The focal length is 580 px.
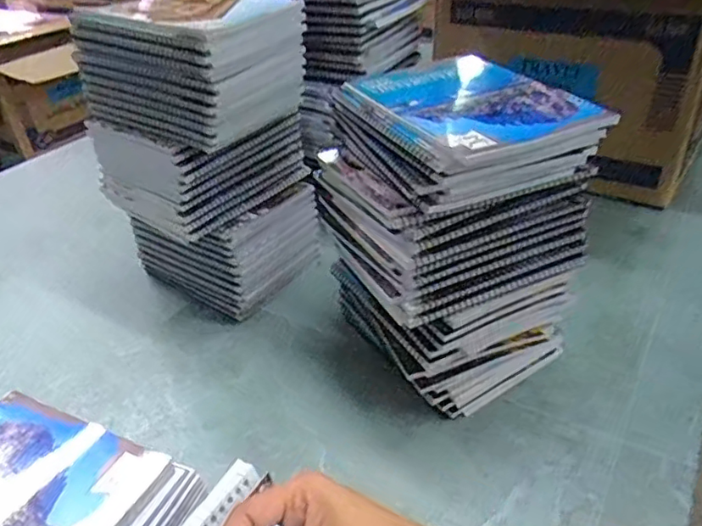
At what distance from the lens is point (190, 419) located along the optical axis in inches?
23.25

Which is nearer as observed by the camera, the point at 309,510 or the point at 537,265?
the point at 309,510

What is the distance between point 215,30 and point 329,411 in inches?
15.32

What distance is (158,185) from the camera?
0.64 metres

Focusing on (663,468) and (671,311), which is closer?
(663,468)

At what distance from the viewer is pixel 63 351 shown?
679 millimetres

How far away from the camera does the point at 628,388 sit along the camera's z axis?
0.61 meters

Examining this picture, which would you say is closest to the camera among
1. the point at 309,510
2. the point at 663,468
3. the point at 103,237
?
the point at 309,510

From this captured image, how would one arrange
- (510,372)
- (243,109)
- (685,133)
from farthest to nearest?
(685,133) > (243,109) > (510,372)

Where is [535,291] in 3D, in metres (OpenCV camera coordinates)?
(0.178, 0.027, 0.560)

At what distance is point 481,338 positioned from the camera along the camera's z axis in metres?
0.55

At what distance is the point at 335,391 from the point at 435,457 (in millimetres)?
136

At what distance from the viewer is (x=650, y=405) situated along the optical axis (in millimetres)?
592

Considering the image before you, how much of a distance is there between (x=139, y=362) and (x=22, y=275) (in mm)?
282

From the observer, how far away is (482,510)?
49.6 cm

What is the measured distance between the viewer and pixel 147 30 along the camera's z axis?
1.807ft

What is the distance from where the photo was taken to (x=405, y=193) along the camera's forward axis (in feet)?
1.51

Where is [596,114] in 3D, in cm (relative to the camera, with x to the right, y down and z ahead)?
(19.5, -11.8, 46.2)

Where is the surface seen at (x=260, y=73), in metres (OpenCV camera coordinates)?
(-0.102, -0.214, 0.656)

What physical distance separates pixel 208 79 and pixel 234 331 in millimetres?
301

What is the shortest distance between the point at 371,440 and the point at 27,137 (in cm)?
176.0

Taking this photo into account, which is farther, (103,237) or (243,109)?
(103,237)

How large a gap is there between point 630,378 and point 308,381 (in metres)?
0.35
